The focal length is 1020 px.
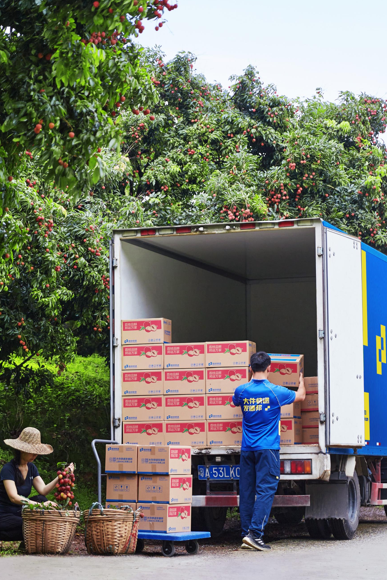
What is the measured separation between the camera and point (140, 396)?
10560mm

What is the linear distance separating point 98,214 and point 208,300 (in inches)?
91.6

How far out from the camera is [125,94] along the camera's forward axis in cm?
729

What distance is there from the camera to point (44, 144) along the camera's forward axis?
659 cm

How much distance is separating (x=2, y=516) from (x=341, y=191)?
10874 millimetres

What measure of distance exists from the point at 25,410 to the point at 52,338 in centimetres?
281

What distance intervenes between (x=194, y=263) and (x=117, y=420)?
315 centimetres

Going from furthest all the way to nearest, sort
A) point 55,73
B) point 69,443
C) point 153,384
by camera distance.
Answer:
point 69,443
point 153,384
point 55,73

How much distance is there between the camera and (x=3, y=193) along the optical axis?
22.9 feet

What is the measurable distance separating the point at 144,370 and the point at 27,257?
2.42 meters

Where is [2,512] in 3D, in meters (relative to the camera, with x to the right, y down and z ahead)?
(-1.72, 2.00, 9.30)

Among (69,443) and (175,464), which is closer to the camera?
(175,464)

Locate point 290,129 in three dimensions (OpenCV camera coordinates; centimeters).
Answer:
(187, -309, 1960)

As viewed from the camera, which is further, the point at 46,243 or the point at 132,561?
the point at 46,243

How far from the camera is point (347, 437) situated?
408 inches

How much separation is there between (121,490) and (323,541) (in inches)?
96.3

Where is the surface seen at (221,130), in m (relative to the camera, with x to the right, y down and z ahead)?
(0.54, -3.05, 19.44)

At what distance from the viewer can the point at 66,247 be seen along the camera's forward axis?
13.2 metres

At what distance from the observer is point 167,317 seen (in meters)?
12.2

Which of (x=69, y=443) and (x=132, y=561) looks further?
(x=69, y=443)

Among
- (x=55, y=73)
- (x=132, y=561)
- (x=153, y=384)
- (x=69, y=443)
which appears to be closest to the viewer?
(x=55, y=73)

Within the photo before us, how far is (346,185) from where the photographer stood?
18587mm

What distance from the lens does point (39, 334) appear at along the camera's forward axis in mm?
12789
